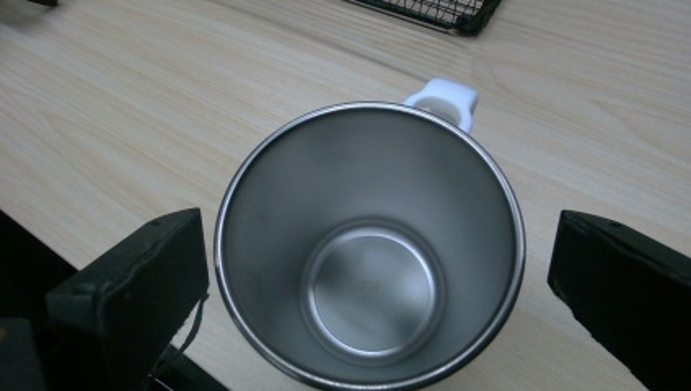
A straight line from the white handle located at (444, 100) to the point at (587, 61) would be 0.19 m long.
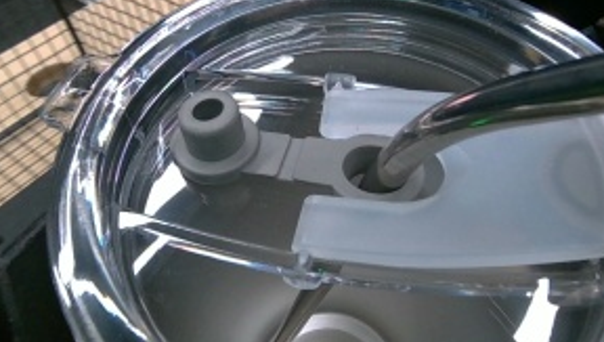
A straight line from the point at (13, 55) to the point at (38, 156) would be 0.16 m long.
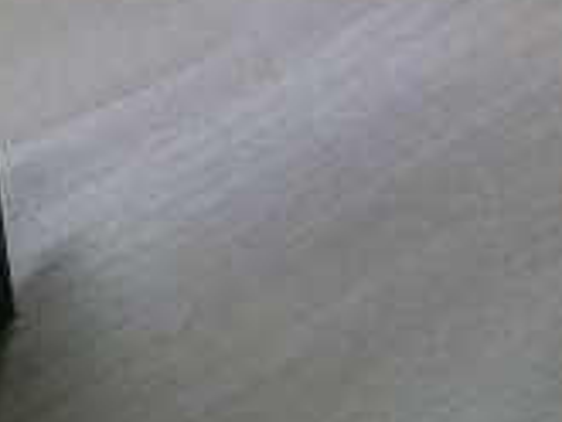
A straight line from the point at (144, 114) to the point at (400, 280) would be 0.05 m long.
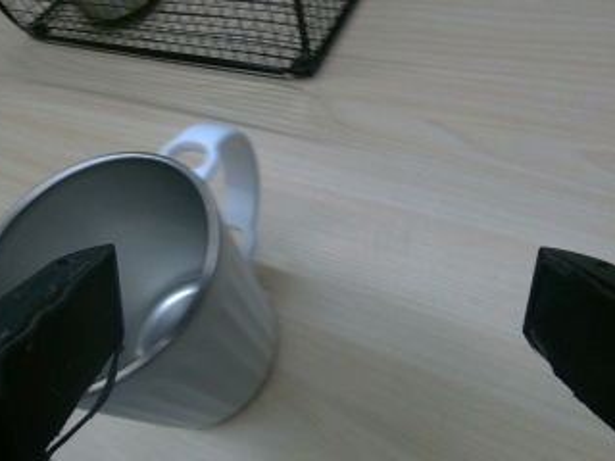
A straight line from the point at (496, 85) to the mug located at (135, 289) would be 0.25 m long.
